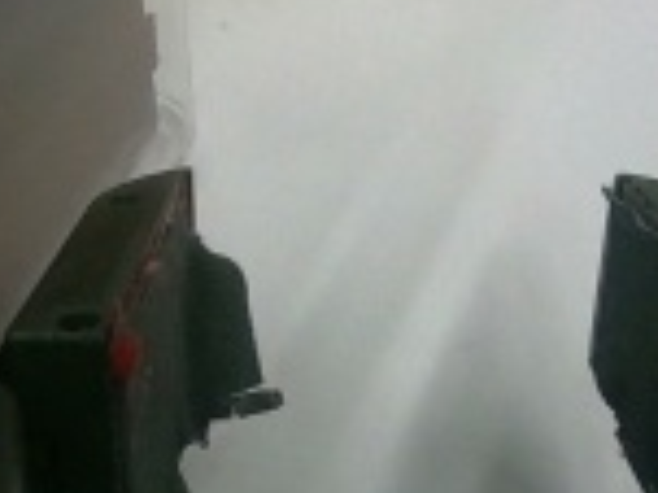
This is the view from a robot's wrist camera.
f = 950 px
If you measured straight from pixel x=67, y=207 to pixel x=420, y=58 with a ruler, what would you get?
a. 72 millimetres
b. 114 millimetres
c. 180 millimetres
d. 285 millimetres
a
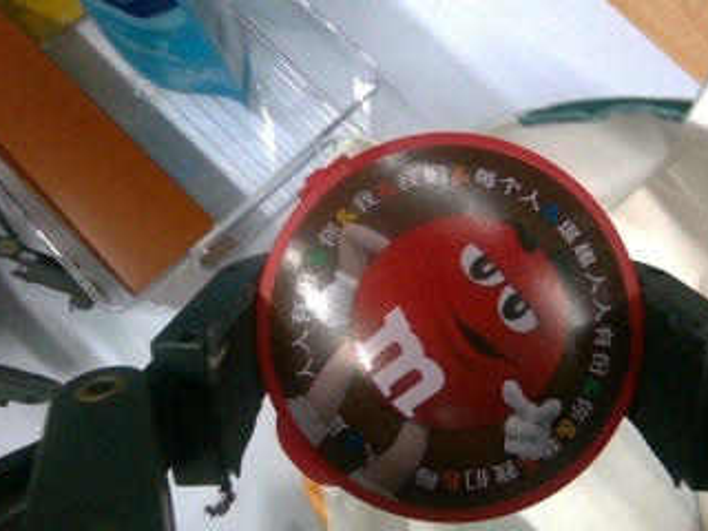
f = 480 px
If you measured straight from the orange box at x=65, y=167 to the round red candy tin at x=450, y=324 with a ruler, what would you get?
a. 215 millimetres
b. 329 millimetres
a
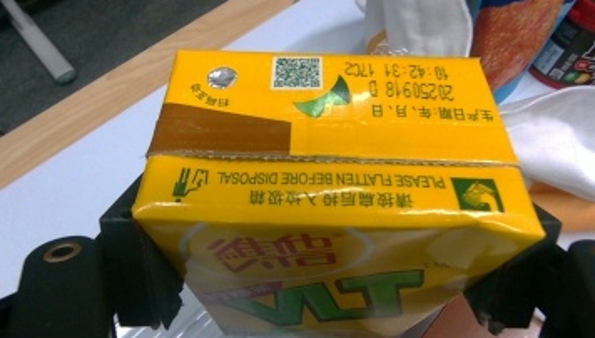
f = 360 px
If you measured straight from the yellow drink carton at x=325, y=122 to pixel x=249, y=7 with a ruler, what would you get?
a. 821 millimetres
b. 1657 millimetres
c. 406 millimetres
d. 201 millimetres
c
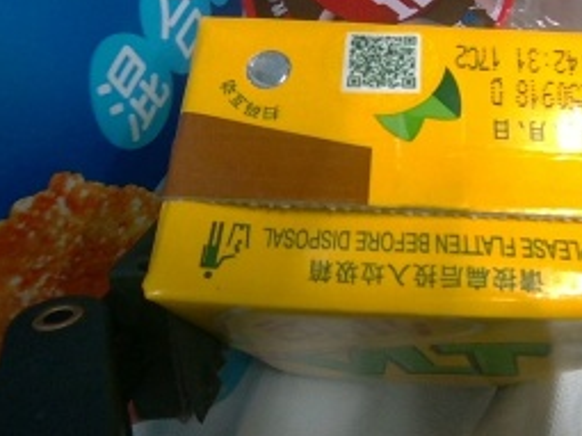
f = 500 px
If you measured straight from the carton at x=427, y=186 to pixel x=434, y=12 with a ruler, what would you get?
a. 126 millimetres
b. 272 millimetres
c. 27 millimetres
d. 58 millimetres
d
